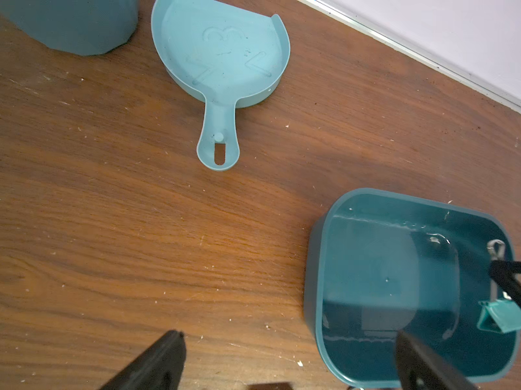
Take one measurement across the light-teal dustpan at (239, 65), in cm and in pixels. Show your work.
Actual size ≈ 13.7 cm
Opposite edges: (182, 88), (290, 46)
Size in the image = √((290 − 182)² + (88 − 46)²) = 116 px
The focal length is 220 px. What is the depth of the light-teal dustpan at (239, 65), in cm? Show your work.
Depth = focal length × actual size / size in the image = 220 × 13.7 / 116 = 26.0 cm
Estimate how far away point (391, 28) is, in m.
0.331
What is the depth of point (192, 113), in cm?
24.2
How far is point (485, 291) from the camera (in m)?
0.278
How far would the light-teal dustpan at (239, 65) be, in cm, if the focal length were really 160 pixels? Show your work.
Depth = focal length × actual size / size in the image = 160 × 13.7 / 116 = 18.9 cm
